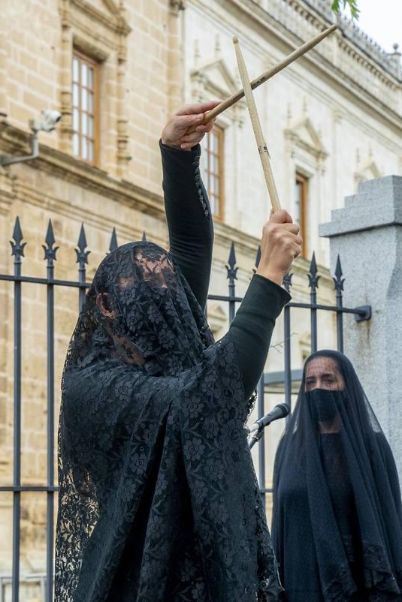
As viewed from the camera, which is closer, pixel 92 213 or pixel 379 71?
pixel 92 213

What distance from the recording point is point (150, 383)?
7.70 ft

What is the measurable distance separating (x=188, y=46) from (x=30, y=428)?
737 centimetres

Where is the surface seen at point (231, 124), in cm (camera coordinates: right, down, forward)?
(47, -279, 2047)

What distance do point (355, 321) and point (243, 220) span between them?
14.5 m

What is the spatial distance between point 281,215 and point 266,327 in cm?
20

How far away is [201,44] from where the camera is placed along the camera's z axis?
768 inches

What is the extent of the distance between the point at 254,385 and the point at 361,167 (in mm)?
23420

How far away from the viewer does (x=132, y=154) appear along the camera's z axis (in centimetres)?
1758

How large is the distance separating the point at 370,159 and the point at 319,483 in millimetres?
21521

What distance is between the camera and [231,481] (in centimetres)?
232

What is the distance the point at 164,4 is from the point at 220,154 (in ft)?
8.73

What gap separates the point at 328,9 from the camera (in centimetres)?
2440

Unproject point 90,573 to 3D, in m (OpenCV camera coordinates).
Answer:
(-0.21, 0.51, 2.41)

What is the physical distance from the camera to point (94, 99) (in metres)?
17.4

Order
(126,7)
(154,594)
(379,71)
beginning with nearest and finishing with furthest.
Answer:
(154,594) < (126,7) < (379,71)

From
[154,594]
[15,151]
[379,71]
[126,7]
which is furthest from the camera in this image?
[379,71]

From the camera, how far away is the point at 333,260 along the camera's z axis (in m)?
6.25

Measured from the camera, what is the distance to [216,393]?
7.54ft

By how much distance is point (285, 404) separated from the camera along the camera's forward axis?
4684 millimetres

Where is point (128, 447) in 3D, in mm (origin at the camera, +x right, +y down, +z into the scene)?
(-133, 269, 2371)

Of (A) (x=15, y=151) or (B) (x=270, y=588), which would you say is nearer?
(B) (x=270, y=588)

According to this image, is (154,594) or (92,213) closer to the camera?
(154,594)
